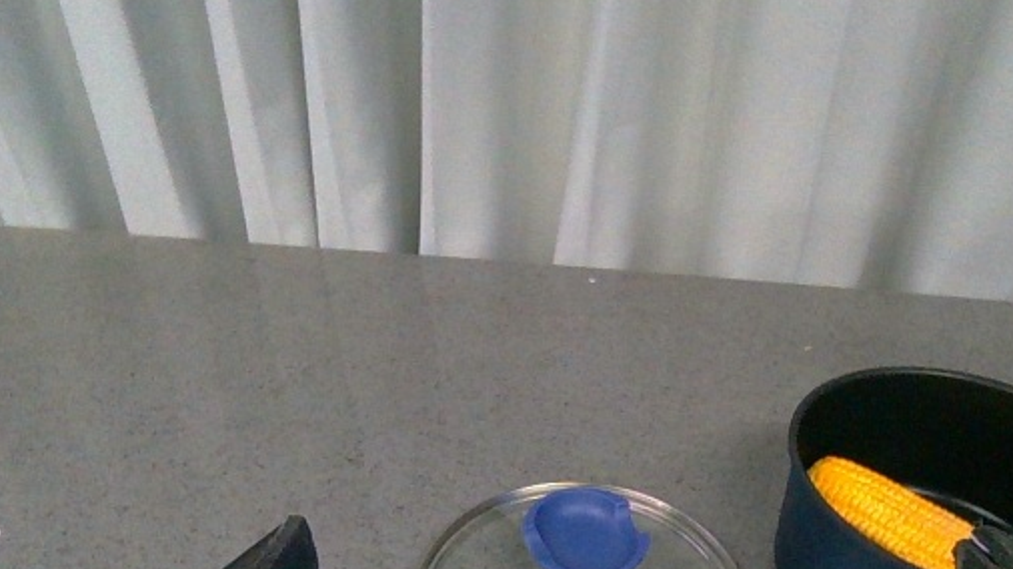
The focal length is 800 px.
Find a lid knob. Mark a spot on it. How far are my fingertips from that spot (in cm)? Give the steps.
Where the fingertips would meet: at (624, 551), depth ≈ 10.2 cm
Lid knob: at (581, 535), depth ≈ 37.6 cm
Forward = object depth − fingertip depth = 37.6 − 10.2 = 27.4 cm
Right of the fingertips ≈ 0.4 cm
Down from the fingertips ≈ 5.1 cm
Distance = √(forward² + right² + down²) = √(27.4² + 0.4² + 5.1²) = 27.9 cm
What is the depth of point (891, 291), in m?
0.721
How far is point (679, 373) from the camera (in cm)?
59.3
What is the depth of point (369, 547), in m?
0.436
